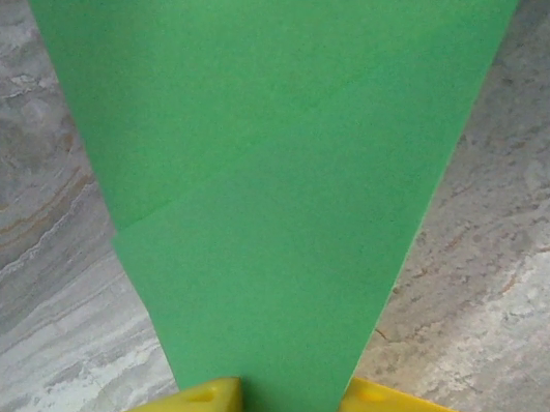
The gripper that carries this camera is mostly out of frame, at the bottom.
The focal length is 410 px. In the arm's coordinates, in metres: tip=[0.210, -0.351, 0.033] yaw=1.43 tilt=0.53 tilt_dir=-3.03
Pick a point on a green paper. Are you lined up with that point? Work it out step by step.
Green paper: at (270, 137)
Going straight down, the gripper lands at: (283, 398)
Error right in the image ≈ -0.004 m
Error up in the image ≈ 0.064 m
Image right, in the arm's axes = (cos(yaw), sin(yaw)) = (cos(1.43), sin(1.43)) = (0.140, 0.990)
Image up, in the arm's axes = (-sin(yaw), cos(yaw)) = (-0.990, 0.140)
Move = error right · image right + error up · image up = -0.004 · (0.140, 0.990) + 0.064 · (-0.990, 0.140) = (-0.064, 0.005) m
New position = tip + move = (0.210, -0.351) + (-0.064, 0.005) = (0.146, -0.346) m
Distance to move = √((-0.064)² + 0.005²) = 0.064 m
Lined up (within 0.02 m)? 0.064 ≥ 0.02, so no
